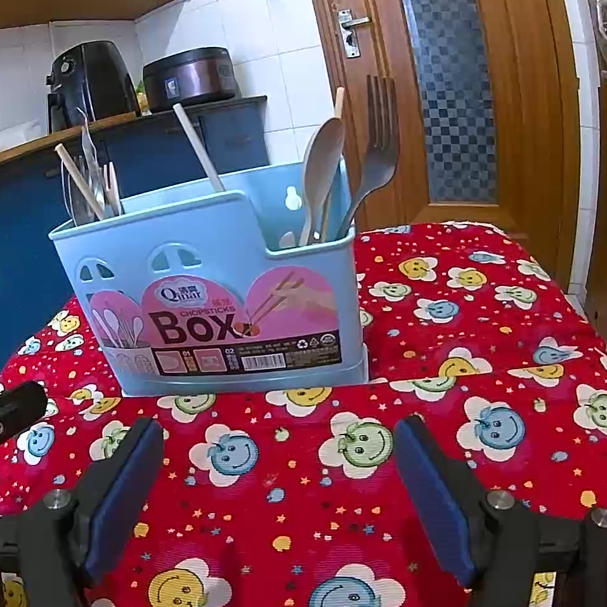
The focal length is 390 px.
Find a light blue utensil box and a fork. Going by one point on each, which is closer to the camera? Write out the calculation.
Light blue utensil box: pixel (185, 245), depth ~ 20.3 cm
Fork: pixel (382, 113), depth ~ 17.5 cm
Comparison: 17.5 < 20.3
Closer: fork
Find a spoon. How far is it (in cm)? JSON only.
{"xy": [323, 153], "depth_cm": 20.6}
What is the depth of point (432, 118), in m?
1.10
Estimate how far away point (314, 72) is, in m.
1.18
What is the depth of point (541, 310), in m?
0.27
